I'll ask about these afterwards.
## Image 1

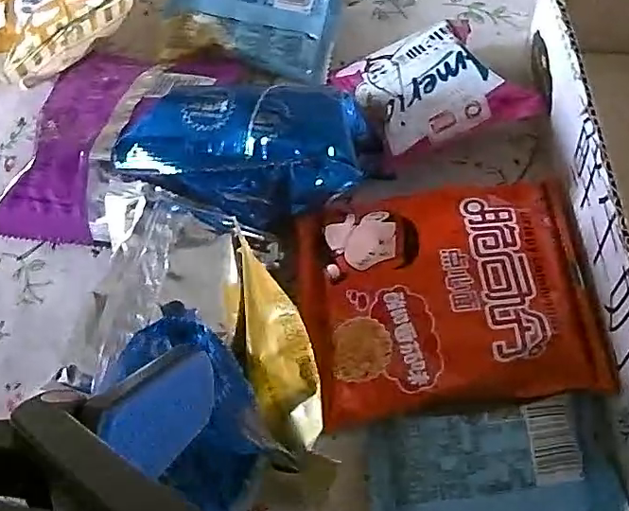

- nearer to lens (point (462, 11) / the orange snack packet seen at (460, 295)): The orange snack packet seen at (460, 295).
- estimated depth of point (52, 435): 8.4 cm.
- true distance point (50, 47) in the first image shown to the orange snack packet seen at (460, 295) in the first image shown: 21.0 cm.
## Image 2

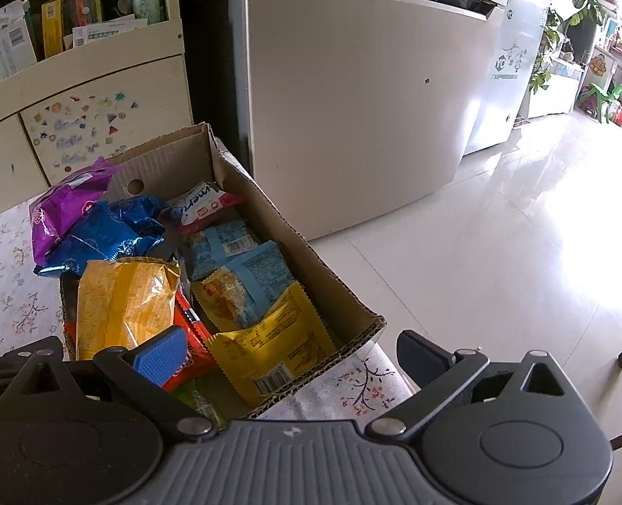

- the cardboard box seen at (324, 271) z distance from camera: 23.6 cm.
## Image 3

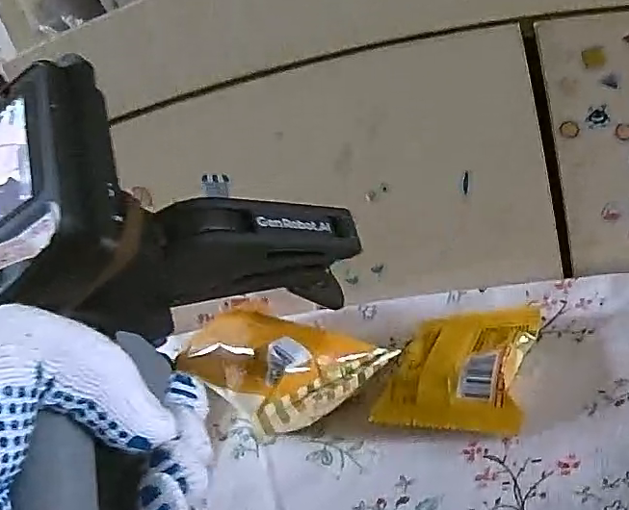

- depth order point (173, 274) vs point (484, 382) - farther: Point (484, 382).
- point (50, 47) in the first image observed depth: 29.4 cm.
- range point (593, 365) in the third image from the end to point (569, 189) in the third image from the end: 7.3 cm.
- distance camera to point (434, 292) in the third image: 40.8 cm.
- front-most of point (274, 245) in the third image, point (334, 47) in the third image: Point (274, 245) in the third image.
